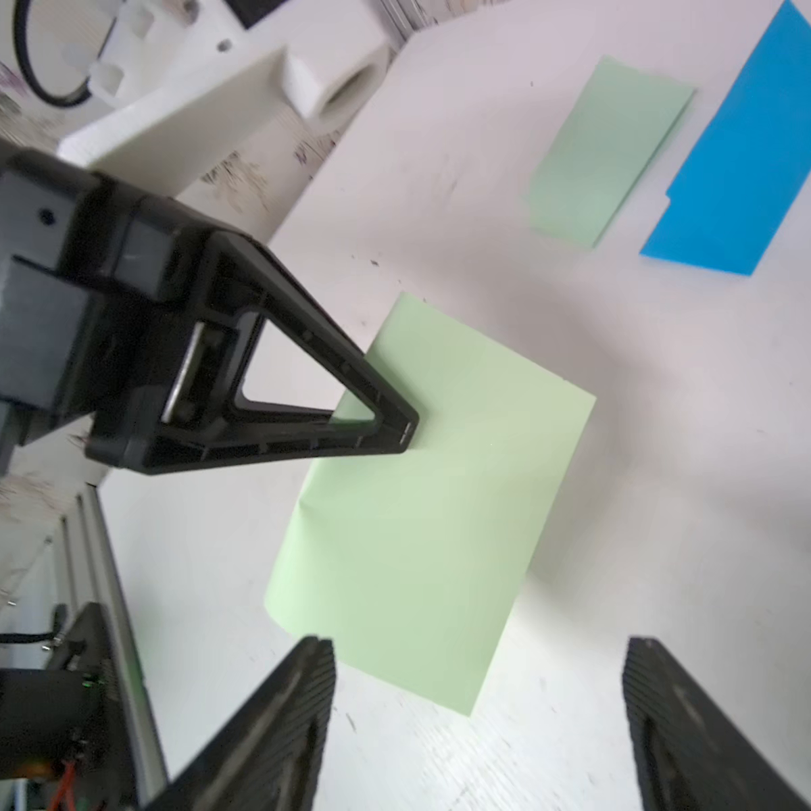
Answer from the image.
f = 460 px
[request] After exchanging the two side halves of this picture, would the left half contain the folded pale green paper at 609,151?
1: no 2: yes
[reply] 2: yes
[request] Would the folded pale green paper at 609,151 be on the left or right hand side of a person facing the camera head-on?
1: left 2: right
[reply] 1: left
[request] If a pan meant to centre the folded blue paper at 749,140 went the wrong way, which edge of the view would the folded blue paper at 749,140 drift toward, left or right?
1: left 2: right
[reply] 2: right
